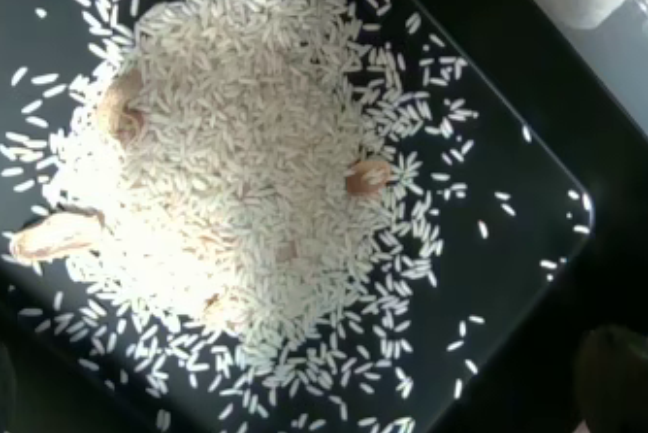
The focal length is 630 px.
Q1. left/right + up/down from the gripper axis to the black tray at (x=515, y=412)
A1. You'd move 8.1cm to the right and 11.4cm down.

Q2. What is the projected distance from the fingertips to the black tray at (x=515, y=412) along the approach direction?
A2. The black tray at (x=515, y=412): 8.7cm.

